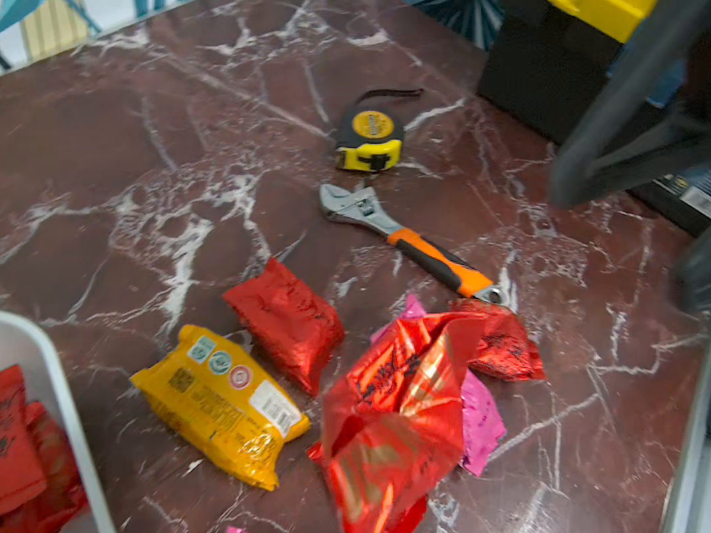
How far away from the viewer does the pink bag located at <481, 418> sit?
That's 309 millimeters.
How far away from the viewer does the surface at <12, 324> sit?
That's 258 millimeters.
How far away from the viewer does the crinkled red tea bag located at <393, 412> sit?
That's 98 millimeters.
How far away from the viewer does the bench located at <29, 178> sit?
That's 399 millimeters.
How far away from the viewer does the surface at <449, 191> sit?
That's 494 millimeters.
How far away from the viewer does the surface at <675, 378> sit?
That's 411 millimeters.
